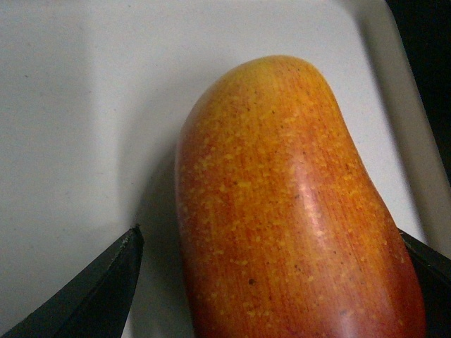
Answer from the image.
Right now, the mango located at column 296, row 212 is 4 centimeters from the gripper tips.
